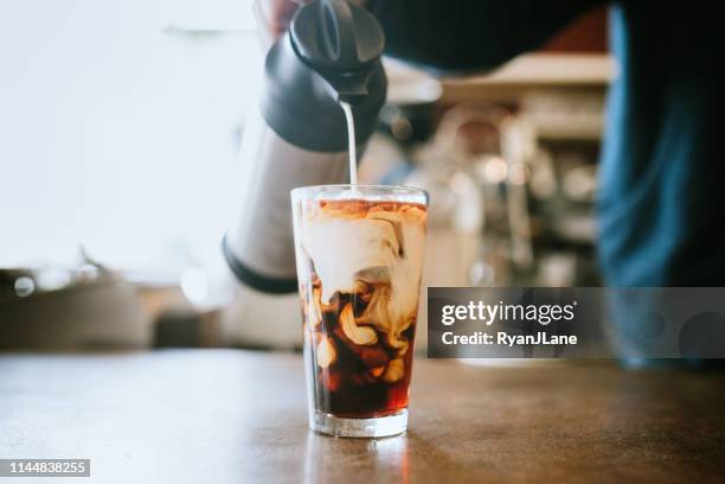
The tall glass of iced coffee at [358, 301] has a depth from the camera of 63 cm.
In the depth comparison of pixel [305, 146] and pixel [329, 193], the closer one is pixel [329, 193].
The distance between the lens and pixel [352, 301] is 63 cm.
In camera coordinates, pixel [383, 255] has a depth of 63 cm.
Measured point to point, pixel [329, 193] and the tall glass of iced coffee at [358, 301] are 7 cm apart.
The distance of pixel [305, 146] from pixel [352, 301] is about 16 cm.
